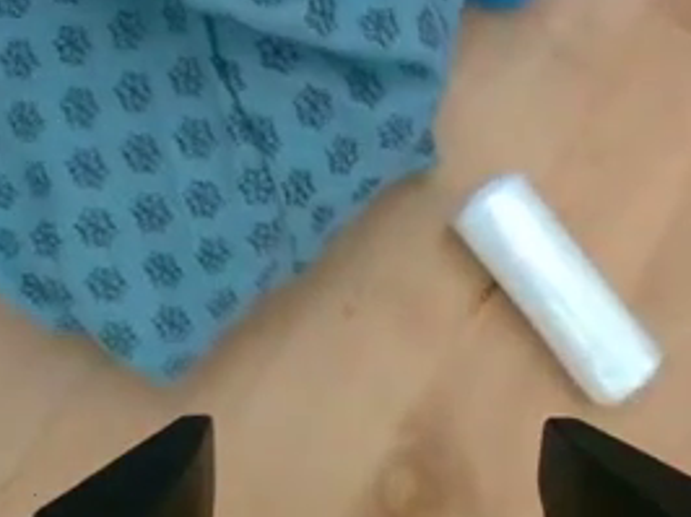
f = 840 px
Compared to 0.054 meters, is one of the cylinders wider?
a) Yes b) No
b
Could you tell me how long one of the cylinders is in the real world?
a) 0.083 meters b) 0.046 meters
a
